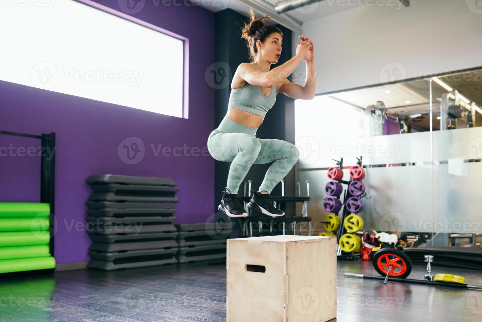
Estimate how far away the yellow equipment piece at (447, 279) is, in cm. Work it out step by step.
Edges: (434, 276), (465, 279)
Physical size ≈ 25.0 cm
Size in the image = √((465 − 434)² + (279 − 276)²) = 31 px
Focal length ≈ 440 px
Distance from the camera = focal length × physical size ÷ size in the image = 440 × 25.0 ÷ 31 = 354.8 cm
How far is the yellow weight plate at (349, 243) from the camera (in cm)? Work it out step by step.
Edges: (338, 242), (361, 242)
Physical size ≈ 29.2 cm
Size in the image = 361 − 338 = 23 px
Distance from the camera = focal length × physical size ÷ size in the image = 440 × 29.2 ÷ 23 = 558.6 cm
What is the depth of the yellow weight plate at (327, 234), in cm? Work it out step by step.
Edges: (318, 234), (336, 235)
Physical size ≈ 25.5 cm
Size in the image = √((336 − 318)² + (235 − 234)²) = 18 px
Distance from the camera = focal length × physical size ÷ size in the image = 440 × 25.5 ÷ 18 = 623.3 cm
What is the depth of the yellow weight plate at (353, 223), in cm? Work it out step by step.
Edges: (343, 223), (363, 223)
Physical size ≈ 26.7 cm
Size in the image = 363 − 343 = 20 px
Distance from the camera = focal length × physical size ÷ size in the image = 440 × 26.7 ÷ 20 = 587.4 cm
